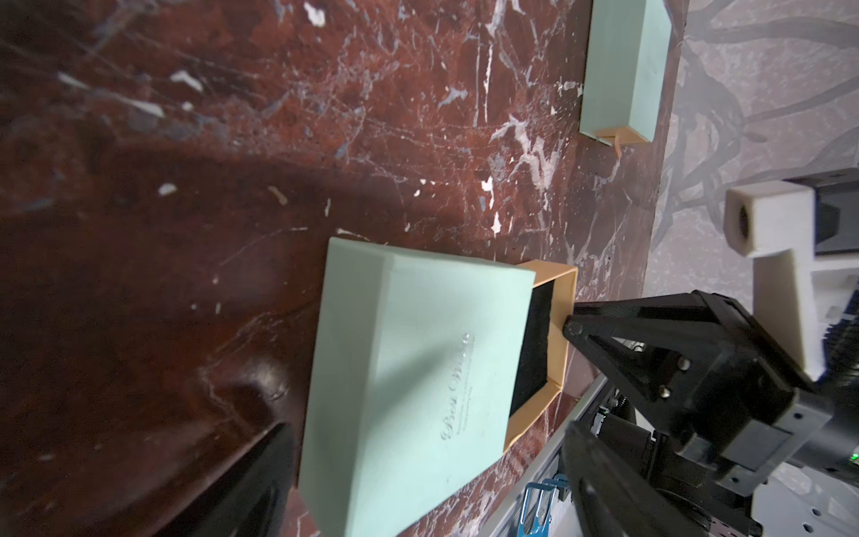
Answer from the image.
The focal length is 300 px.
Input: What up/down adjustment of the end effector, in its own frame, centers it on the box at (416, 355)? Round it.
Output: up by 2 cm
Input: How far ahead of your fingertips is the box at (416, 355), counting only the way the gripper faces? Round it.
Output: 1 cm
